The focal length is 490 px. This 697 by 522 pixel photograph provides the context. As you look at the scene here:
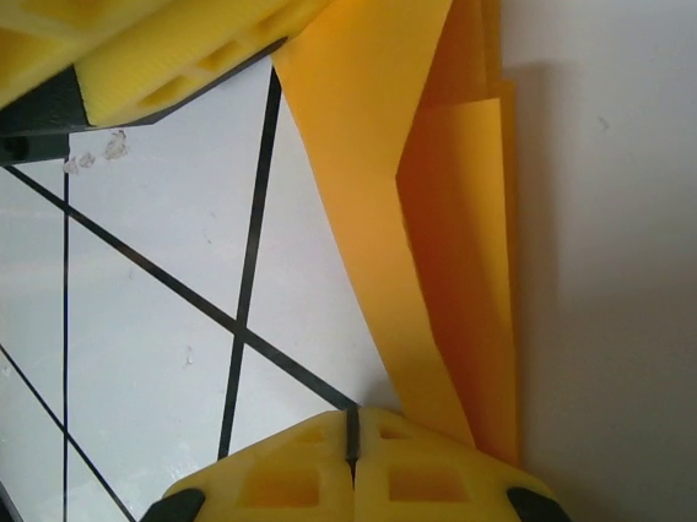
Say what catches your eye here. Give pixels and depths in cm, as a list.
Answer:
- paper [454, 205]: 7.3 cm

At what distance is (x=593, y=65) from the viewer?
0.204 feet

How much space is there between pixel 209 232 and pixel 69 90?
5.2 centimetres

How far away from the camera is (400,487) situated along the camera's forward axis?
0.236ft

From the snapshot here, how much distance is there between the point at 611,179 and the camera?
6.3 centimetres

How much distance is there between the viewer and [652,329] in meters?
0.062

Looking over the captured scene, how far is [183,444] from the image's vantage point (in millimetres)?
143

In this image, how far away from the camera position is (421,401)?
3.25 inches

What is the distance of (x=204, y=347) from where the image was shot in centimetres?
12.8

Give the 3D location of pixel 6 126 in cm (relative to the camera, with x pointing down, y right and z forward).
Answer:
(-2.1, -5.3, 7.4)

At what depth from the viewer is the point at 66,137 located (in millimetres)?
102

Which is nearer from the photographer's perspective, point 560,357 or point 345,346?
point 560,357

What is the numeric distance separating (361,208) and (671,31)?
4.8cm

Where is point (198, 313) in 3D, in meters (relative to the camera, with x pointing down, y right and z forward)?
(0.014, -0.040, 0.128)

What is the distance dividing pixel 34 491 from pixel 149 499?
13.3 cm

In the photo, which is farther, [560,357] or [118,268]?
[118,268]

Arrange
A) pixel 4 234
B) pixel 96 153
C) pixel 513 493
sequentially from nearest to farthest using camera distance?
pixel 513 493
pixel 96 153
pixel 4 234

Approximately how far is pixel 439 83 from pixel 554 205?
0.080 ft
